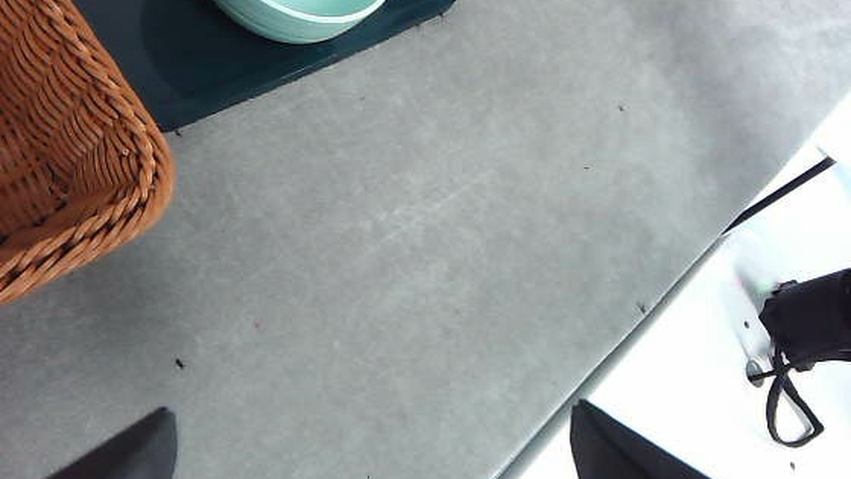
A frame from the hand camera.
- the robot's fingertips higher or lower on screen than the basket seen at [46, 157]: lower
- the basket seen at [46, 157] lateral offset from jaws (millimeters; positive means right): -154
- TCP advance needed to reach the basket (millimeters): 213
